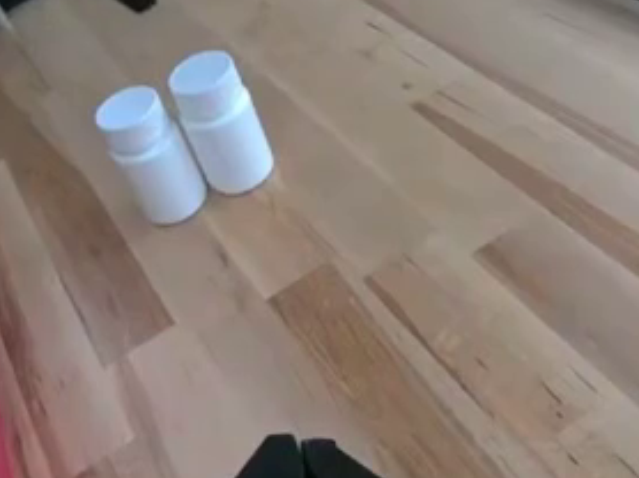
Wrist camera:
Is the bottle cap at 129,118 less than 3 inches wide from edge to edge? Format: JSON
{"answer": true}

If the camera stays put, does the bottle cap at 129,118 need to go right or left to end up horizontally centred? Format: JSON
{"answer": "right"}

